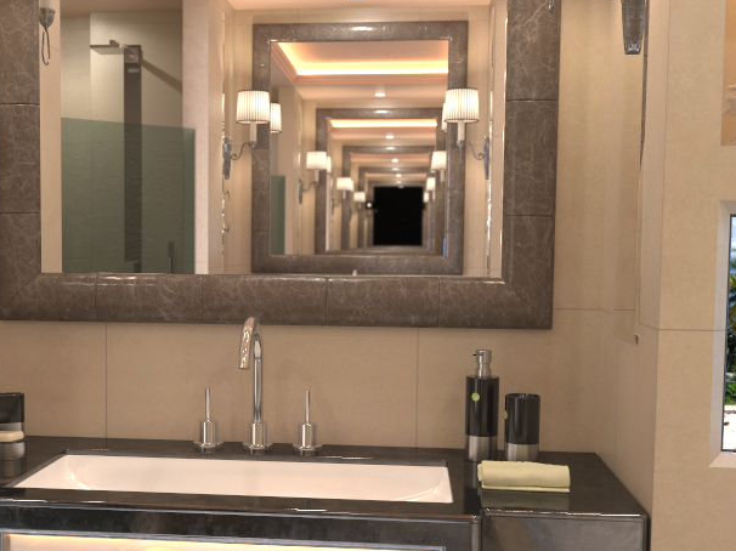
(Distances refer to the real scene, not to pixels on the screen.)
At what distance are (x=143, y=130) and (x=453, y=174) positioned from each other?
624mm

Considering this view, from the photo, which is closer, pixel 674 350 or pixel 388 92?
pixel 674 350

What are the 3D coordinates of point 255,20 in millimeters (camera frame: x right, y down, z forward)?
(-222, -503, 2137)

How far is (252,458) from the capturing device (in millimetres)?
2048

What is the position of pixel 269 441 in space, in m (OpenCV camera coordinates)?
(-0.20, 0.34, 2.18)

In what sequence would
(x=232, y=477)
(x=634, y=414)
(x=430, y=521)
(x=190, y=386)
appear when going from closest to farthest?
1. (x=430, y=521)
2. (x=634, y=414)
3. (x=232, y=477)
4. (x=190, y=386)

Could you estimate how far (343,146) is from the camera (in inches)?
84.2

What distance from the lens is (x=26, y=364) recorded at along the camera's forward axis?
2198 mm

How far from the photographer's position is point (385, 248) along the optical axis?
7.02 ft

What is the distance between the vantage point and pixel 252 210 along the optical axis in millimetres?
2150

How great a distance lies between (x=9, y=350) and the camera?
220 centimetres

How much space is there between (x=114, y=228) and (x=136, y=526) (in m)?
0.73

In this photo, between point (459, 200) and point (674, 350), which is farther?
point (459, 200)

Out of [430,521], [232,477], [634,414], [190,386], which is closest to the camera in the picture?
[430,521]

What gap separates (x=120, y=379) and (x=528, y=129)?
0.96 metres

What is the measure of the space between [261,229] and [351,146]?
24cm

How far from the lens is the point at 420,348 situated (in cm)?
216

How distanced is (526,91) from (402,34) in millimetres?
263

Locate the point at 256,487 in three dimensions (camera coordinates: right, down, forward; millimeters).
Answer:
(-213, 406, 2039)

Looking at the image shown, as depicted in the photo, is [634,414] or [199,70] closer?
[634,414]

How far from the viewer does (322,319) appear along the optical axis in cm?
214

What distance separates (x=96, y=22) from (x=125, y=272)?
505 mm

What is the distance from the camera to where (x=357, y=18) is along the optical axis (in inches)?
83.9
